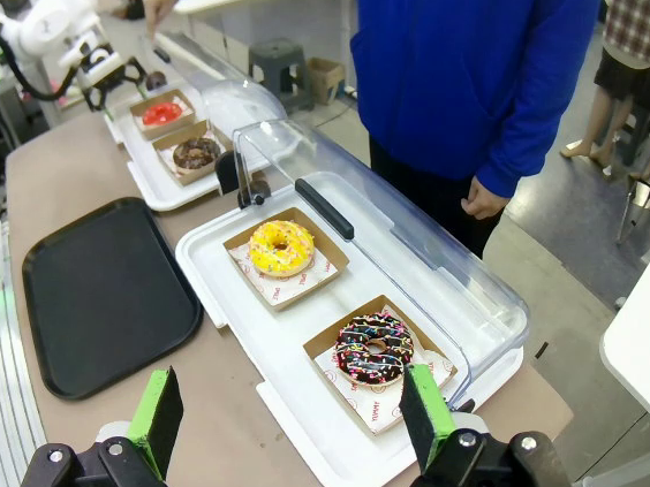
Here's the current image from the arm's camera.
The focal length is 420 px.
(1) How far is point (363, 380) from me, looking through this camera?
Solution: About 46.2 centimetres.
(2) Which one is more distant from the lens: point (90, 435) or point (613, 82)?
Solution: Point (613, 82).
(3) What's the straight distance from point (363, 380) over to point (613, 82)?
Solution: About 219.3 centimetres.
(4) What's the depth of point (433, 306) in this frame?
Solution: About 36.5 centimetres.
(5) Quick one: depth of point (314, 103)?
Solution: About 271.6 centimetres.
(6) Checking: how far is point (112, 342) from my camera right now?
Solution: About 52.7 centimetres.
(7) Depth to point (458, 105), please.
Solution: About 60.0 centimetres.
